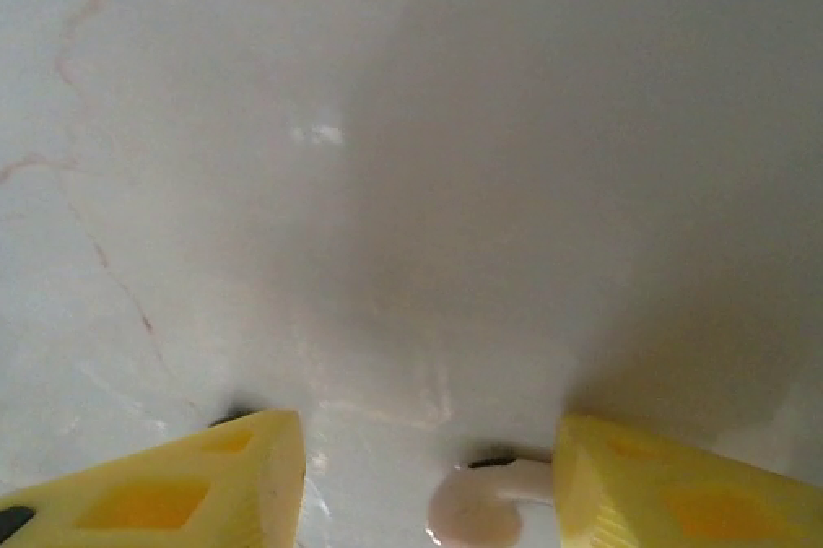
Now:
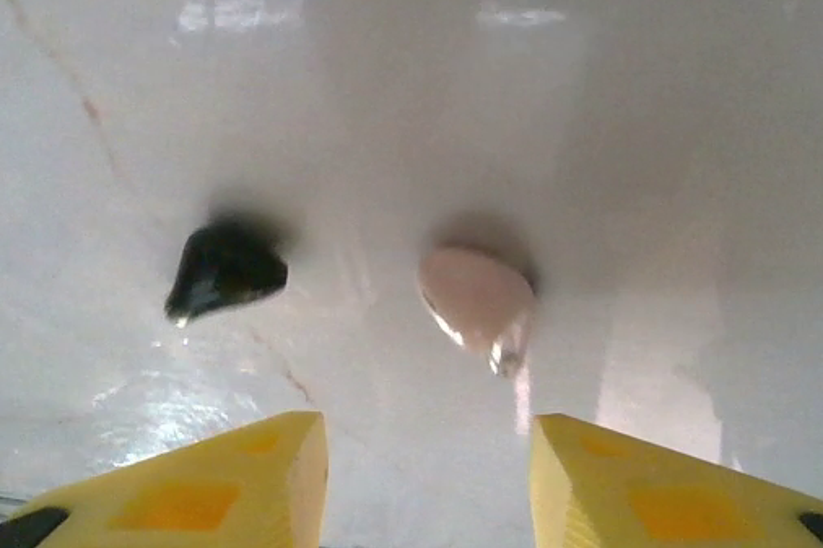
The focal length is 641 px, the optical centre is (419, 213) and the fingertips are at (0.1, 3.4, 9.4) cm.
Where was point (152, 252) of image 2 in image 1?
[185, 423]
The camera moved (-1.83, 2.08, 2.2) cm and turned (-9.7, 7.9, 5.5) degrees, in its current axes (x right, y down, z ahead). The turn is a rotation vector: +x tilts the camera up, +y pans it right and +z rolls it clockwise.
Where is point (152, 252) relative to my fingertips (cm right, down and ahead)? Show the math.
Same point in image 1: (185, 423)
Lens distortion: small
With the camera's turn undone = (185, 423) rotated by (9.7, -7.9, -5.5) degrees = (109, 342)
Disparity in y = 342 - 252 = 90 px
Pixels from centre = 342 - 213 = 129 px
Depth = (focal length * move down - pixels from centre * move ahead) / disparity = (641 * 2.08 - 129 * 2.2) / 90 = (1333.28 - 283.8) / 90 = 1049.48 / 90 = 11.7 cm
Right of the camera = (x - centre x) * depth / focal length = (152 - 419) * 11.7 / 641 = -4.9 cm
Down from the camera = (y - centre y) * depth / focal length = (252 - 213) * 11.7 / 641 = 0.7 cm
Offset = (right, down, depth) - fingertips = (-4.9, 0.7, 11.7) - (0.1, 3.4, 9.4) = (-5.0, -2.7, 2.3) cm
Between the fingers? no
